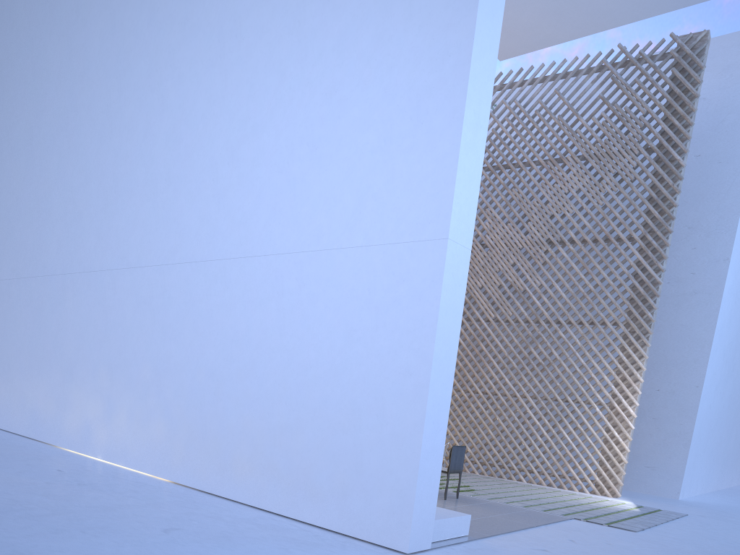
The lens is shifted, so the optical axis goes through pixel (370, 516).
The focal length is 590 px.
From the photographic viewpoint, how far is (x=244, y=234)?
3316mm

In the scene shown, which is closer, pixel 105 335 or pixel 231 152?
pixel 231 152

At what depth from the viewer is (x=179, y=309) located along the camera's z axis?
376 cm

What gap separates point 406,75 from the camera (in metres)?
2.57

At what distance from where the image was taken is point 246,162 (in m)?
3.26

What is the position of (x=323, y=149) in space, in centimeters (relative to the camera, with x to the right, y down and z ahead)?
(-23, -179, 290)

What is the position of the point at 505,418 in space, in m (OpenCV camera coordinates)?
(1.48, -1.07, 6.48)

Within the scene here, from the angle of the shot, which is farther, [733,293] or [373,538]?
[733,293]

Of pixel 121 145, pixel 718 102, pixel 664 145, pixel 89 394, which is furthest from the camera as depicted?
pixel 718 102

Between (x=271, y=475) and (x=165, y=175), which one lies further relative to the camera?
(x=165, y=175)

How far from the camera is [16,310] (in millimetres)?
5340

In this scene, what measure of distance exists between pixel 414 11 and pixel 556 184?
13.1 ft

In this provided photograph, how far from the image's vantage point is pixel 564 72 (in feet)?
19.2

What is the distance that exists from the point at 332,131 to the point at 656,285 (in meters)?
3.99

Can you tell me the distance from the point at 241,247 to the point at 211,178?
52 centimetres

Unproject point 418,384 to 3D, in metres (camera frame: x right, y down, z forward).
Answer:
(0.21, -0.59, 2.66)

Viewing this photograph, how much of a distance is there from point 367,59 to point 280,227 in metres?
0.84

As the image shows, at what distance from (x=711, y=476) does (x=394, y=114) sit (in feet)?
22.1

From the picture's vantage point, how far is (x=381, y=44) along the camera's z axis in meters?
2.64

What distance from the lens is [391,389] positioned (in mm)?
2754

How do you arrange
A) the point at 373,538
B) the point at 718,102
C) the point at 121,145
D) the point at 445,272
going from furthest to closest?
the point at 718,102
the point at 121,145
the point at 373,538
the point at 445,272

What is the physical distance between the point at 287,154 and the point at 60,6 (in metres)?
3.01

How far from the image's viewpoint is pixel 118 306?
422 centimetres
